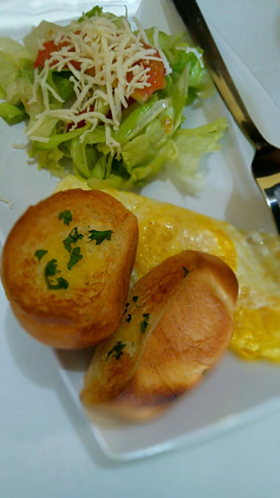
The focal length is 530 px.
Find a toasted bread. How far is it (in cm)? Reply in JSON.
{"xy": [165, 337], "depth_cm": 23.4}
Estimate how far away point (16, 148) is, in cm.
30.8
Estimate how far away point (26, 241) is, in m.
0.23
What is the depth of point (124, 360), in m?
0.24
